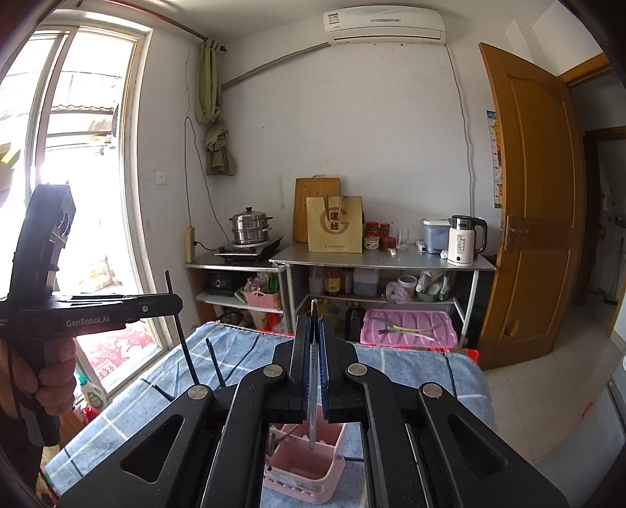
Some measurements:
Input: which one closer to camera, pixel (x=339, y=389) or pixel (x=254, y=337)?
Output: Pixel (x=339, y=389) is nearer.
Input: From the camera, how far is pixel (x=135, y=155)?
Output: Maybe 100.7 cm.
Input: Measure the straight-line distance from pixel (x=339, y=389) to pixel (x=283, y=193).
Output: Roughly 168.6 cm.
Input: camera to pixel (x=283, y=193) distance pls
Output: Depth: 166.0 cm.
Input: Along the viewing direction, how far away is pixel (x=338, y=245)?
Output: Roughly 137.6 cm from the viewpoint.
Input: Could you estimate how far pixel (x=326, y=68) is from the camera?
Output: Close to 129.0 cm.
